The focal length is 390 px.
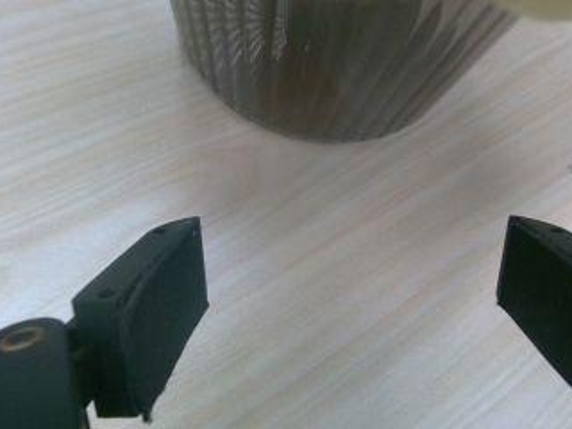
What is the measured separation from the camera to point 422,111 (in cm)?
21.0

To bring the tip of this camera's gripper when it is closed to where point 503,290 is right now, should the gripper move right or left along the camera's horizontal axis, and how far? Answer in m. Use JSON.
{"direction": "right", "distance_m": 0.038}

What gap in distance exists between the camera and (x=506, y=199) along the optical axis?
0.220 m

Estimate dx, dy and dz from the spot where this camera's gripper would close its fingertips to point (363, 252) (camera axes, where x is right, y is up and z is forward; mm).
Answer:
(22, -12, 85)

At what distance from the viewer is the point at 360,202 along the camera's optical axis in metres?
0.207

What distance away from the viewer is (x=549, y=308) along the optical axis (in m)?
0.078

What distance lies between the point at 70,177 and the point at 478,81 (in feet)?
0.802

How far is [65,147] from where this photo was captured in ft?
0.637

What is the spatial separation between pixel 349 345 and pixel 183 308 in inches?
4.54

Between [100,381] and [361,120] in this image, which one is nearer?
[100,381]

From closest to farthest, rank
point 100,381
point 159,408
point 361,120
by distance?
1. point 100,381
2. point 159,408
3. point 361,120

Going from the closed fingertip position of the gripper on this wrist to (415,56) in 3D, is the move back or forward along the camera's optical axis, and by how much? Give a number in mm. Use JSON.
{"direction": "forward", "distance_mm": 35}

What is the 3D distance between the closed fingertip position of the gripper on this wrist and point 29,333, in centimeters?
7.7

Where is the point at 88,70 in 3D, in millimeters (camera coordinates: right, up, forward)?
(-102, 75, 209)

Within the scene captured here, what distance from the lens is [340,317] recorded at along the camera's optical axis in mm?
186

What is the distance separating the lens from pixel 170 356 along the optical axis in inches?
3.28

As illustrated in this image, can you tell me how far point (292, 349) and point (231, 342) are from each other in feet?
0.091

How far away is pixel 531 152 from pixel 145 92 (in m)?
0.232

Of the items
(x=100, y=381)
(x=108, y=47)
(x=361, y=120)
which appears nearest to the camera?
(x=100, y=381)

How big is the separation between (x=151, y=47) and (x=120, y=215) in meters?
0.097

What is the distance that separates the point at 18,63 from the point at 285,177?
0.478 ft

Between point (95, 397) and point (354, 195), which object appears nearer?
point (95, 397)

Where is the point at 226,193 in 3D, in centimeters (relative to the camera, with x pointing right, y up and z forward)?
(-3.0, 1.0, 19.8)

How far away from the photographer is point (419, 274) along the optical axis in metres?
0.199

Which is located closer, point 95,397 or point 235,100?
point 95,397

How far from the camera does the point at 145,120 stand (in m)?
0.204

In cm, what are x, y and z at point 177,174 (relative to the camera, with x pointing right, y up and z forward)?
(-5.3, 2.0, 19.8)
